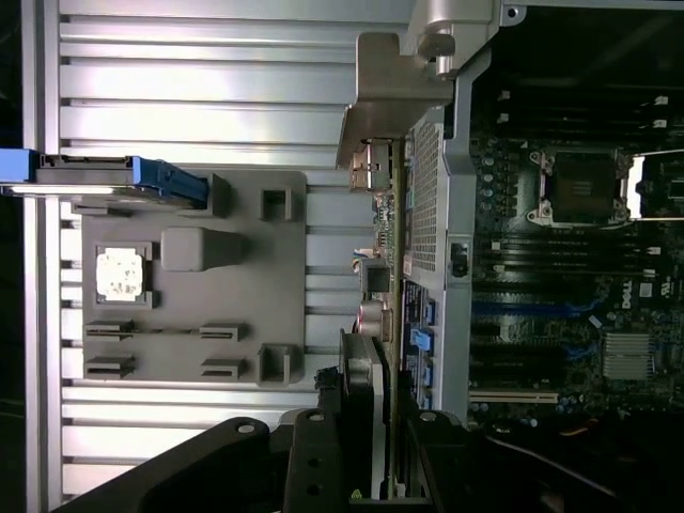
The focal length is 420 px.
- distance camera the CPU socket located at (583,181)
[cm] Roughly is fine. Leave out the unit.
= 39
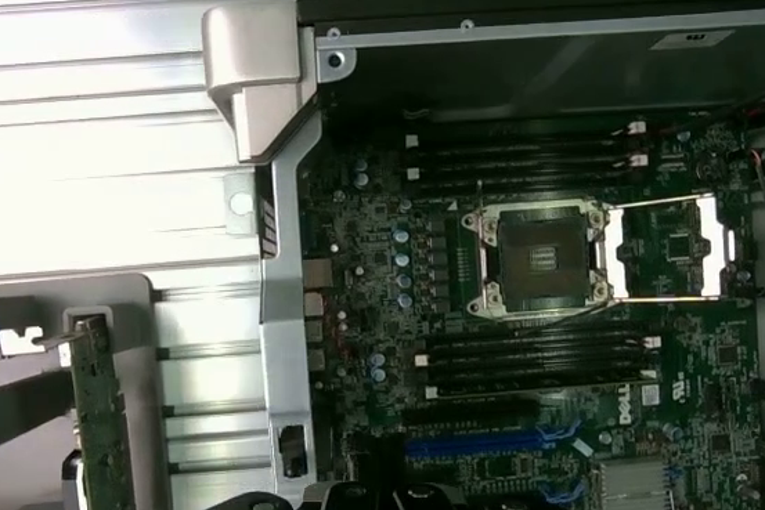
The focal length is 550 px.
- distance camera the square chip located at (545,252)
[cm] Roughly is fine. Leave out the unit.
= 35
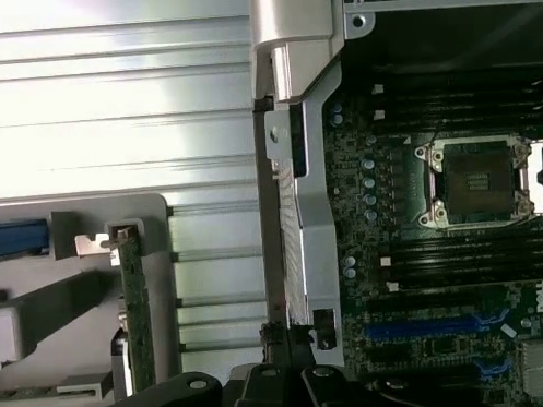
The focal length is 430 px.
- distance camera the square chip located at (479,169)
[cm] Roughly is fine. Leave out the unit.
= 35
